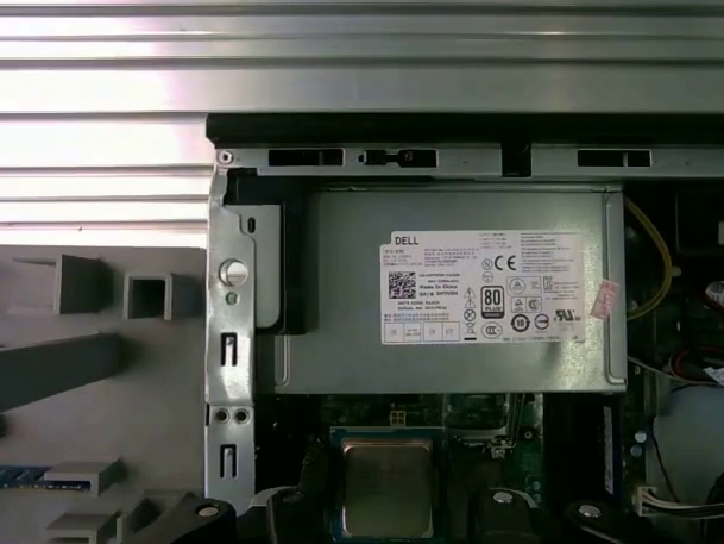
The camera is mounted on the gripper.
The Euclidean distance from point 376,480 to the grey power supply at 339,285 measures 7 cm.
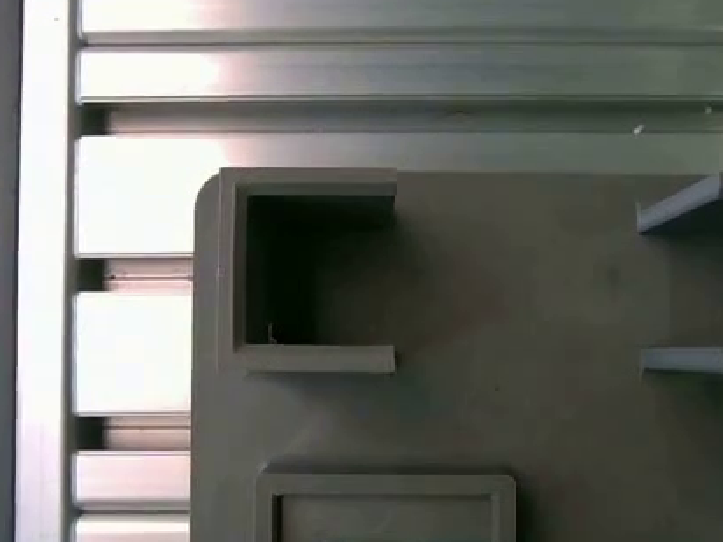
The Euclidean distance from point 50,14 to the grey fixture plate at 634,465 measures 19 cm.
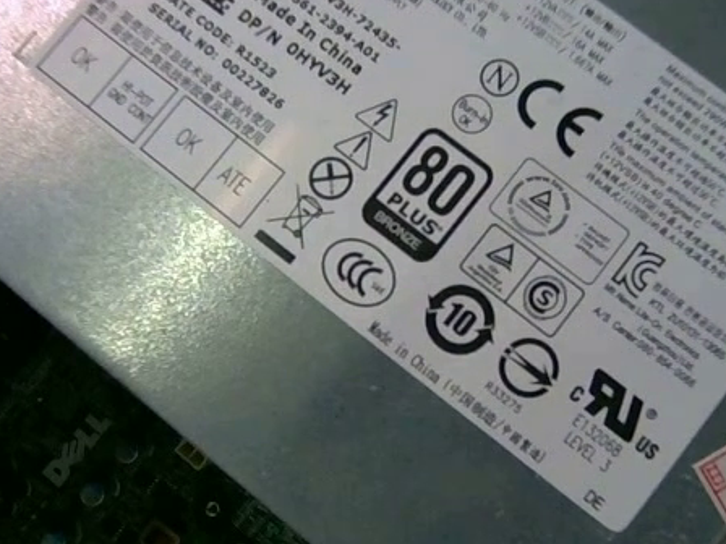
The Euclidean distance from point 109,8 to the grey labelled power-supply box at 381,434 measures 5 cm.
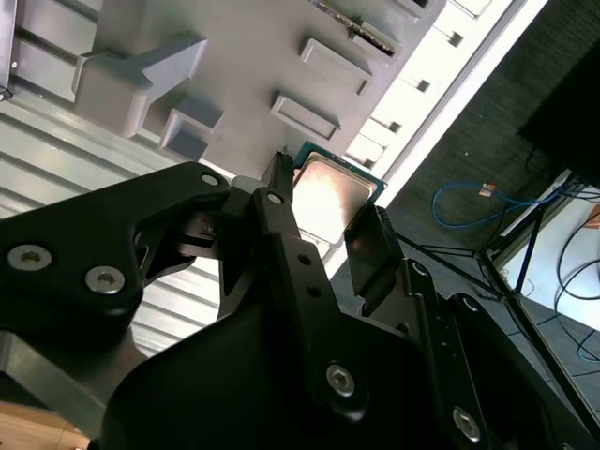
The Euclidean distance from the cpu at 337,189 to point 204,140 measures 21 cm.
